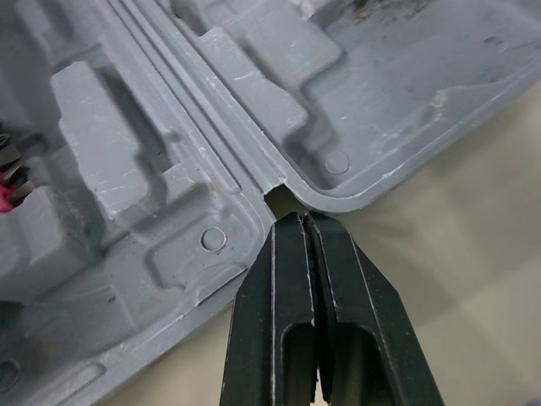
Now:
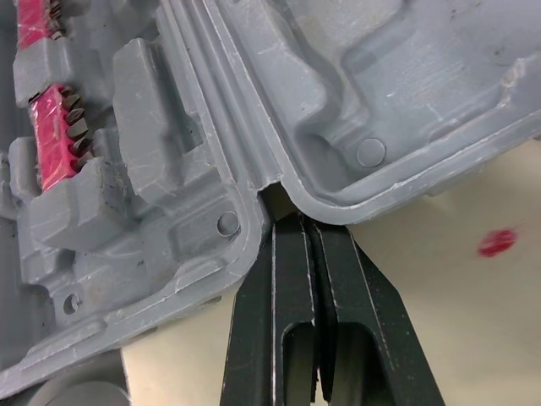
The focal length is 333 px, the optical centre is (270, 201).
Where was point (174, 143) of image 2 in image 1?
moved
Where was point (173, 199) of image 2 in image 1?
moved
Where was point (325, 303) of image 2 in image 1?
on the gripper
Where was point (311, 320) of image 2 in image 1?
on the gripper
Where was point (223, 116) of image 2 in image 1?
moved
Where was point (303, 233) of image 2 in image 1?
on the gripper
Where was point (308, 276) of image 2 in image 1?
on the gripper
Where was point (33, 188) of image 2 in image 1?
out of view
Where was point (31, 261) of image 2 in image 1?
out of view
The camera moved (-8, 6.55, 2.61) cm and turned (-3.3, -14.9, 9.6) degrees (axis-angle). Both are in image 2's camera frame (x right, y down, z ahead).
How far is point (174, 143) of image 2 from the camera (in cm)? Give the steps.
In image 1: it moved, so can't triangulate
Estimated depth: about 11.4 cm
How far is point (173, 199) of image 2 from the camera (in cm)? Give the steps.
In image 1: it moved, so can't triangulate
Estimated depth: about 11.4 cm
